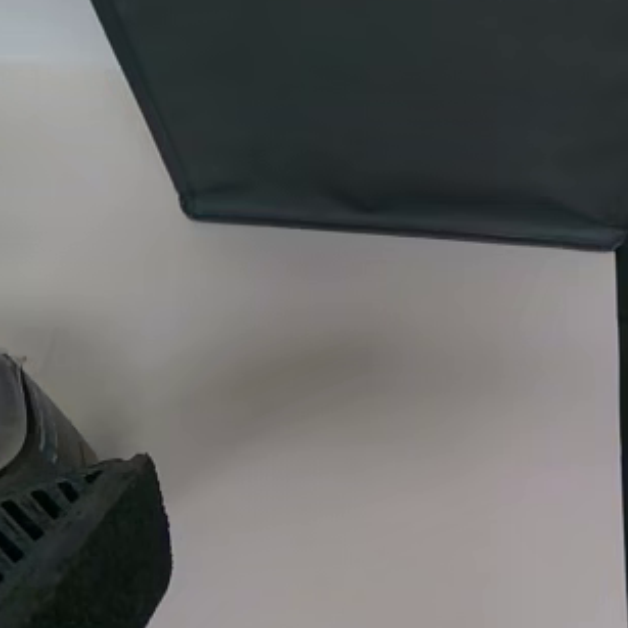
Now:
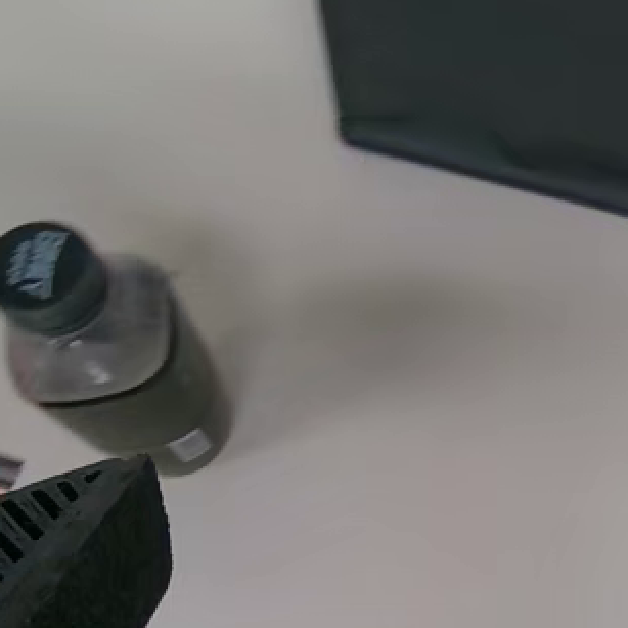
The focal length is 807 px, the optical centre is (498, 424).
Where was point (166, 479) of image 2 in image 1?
hidden
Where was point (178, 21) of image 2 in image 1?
[7, 130]
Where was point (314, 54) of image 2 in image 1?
[146, 141]
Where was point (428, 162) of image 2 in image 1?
[272, 222]
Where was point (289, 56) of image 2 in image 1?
[122, 146]
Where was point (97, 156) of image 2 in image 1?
out of view
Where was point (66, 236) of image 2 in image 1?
out of view
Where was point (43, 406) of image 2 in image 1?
out of view
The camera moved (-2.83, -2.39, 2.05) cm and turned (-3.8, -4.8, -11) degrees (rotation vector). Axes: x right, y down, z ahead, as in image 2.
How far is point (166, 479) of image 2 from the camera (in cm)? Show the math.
Same point in image 1: hidden, so can't triangulate
Depth ≈ 42.3 cm
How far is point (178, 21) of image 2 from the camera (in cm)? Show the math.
Same point in image 1: (7, 130)
Lens distortion: too large to triangulate
Depth ≈ 53.1 cm
